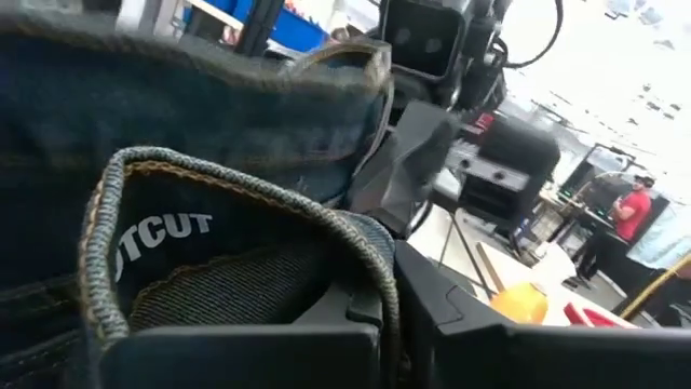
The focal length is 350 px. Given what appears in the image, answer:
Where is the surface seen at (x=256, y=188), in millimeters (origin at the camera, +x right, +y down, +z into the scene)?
(-22, -2, 82)

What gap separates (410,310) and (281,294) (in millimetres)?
32

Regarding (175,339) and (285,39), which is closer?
(175,339)

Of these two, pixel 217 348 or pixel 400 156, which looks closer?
pixel 217 348

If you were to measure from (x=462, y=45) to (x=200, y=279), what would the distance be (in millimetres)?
190

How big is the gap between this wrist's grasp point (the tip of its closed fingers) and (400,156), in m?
0.067

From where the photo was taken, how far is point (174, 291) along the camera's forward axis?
83 mm

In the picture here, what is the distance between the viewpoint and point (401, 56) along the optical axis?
0.214m

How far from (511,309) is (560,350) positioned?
1.944 feet

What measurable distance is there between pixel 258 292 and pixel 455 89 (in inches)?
7.23

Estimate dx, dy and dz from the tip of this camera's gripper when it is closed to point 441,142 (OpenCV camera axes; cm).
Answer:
(3.8, -4.7, 7.4)

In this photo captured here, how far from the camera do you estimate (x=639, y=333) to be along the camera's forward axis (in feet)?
0.115

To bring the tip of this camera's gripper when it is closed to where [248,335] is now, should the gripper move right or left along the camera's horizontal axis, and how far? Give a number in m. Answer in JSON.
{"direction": "left", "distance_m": 0.020}

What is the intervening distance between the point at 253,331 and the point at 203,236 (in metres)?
0.062

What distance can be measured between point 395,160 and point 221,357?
13.5cm

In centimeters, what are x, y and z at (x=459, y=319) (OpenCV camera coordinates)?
(1.9, 2.1, 6.0)

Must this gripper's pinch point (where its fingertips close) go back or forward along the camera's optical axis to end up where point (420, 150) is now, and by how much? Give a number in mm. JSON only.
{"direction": "forward", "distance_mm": 61}

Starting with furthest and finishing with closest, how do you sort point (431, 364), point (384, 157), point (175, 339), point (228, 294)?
1. point (384, 157)
2. point (228, 294)
3. point (431, 364)
4. point (175, 339)

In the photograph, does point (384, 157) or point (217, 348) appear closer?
point (217, 348)

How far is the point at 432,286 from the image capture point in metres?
0.073

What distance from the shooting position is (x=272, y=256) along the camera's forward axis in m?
0.089

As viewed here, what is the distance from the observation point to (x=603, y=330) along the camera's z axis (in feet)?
0.117

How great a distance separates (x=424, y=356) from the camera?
6.5 centimetres

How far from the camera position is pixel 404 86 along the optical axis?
21.6 cm

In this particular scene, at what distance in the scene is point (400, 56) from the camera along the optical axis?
214 mm

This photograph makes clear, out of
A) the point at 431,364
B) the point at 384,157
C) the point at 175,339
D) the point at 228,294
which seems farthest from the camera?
the point at 384,157

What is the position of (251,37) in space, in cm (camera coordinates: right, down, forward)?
(-18.1, -29.3, 63.9)
